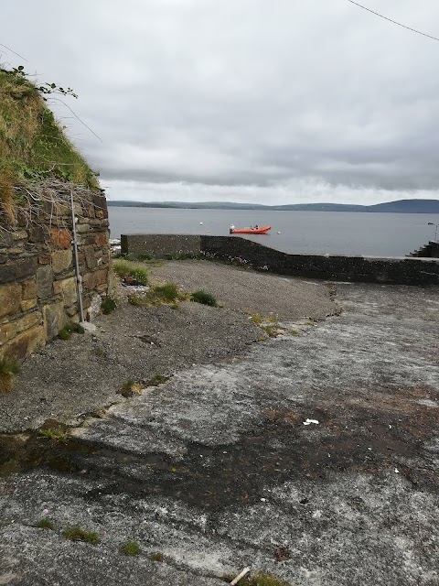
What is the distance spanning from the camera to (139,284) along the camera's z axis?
10.1 metres

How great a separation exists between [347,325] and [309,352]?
2544mm

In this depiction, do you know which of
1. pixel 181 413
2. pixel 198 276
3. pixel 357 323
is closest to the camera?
pixel 181 413

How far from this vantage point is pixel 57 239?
6.27 metres

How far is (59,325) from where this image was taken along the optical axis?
643 cm

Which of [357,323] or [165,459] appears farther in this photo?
[357,323]

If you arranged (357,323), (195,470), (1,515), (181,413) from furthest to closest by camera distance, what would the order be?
(357,323)
(181,413)
(195,470)
(1,515)

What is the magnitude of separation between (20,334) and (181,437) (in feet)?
8.23

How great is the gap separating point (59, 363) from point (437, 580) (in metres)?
4.59

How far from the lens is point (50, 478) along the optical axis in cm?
358

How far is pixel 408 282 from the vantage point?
15.2 meters

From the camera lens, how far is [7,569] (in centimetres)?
257

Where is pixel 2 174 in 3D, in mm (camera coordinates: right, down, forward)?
(-2628, -1433, 5371)

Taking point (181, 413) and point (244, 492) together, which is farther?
point (181, 413)

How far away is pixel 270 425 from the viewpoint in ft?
15.6

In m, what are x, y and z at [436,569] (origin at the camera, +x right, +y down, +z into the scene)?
(1.39, 1.77, 2.85)

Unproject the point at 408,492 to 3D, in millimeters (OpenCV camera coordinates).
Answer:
(1552, 1635, 3648)

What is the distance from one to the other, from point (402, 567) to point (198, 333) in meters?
5.40

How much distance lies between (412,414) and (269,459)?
81.3 inches

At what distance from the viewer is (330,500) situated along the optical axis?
11.5 ft

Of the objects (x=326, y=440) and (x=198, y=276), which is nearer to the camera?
(x=326, y=440)

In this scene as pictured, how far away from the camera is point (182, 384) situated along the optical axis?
5809 mm

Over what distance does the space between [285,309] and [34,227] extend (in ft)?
22.3
